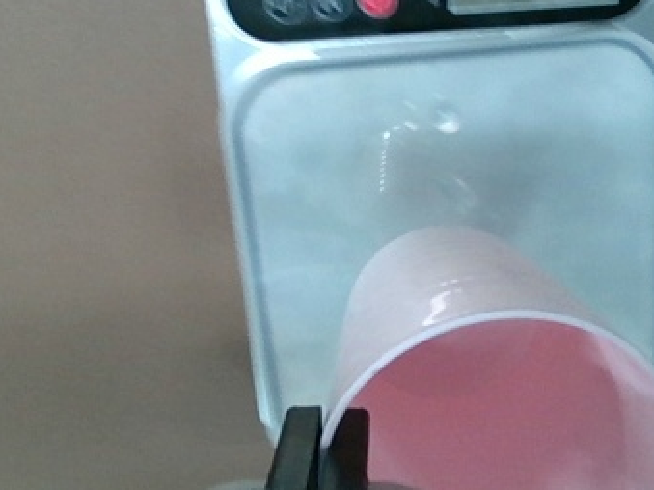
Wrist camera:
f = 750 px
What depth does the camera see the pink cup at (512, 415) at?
0.204 m.
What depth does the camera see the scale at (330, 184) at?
0.240 m.
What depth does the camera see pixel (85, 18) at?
0.253 m.
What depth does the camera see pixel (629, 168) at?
0.232 m.
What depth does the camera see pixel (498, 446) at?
0.198 m.
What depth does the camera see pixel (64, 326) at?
0.297 m.
